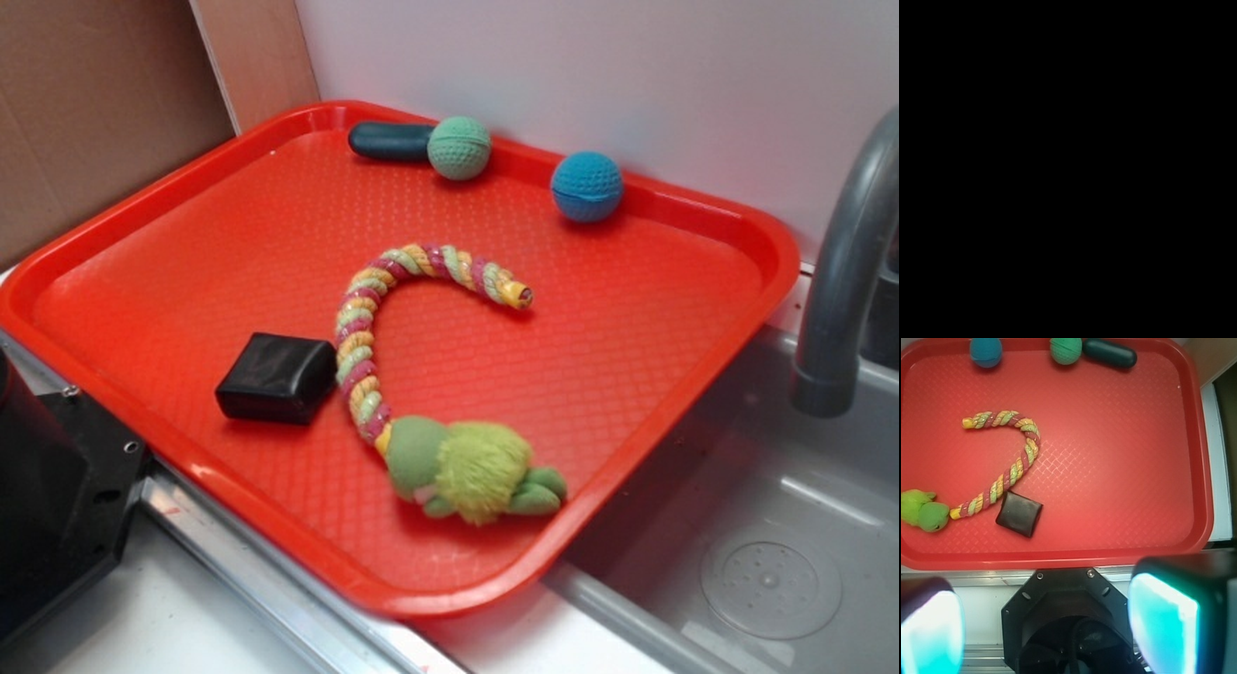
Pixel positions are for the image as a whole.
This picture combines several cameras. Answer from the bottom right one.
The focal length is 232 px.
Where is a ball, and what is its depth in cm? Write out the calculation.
Pixel: (1066, 349)
Edges: (1050, 351), (1081, 351)
Size in the image = 1081 - 1050 = 31 px
Physical size: about 3.8 cm
Distance from the camera = focal length * physical size / size in the image = 232 * 3.8 / 31 = 28.4 cm
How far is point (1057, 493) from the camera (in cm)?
28.8
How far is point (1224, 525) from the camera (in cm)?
29.6
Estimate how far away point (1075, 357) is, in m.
0.276
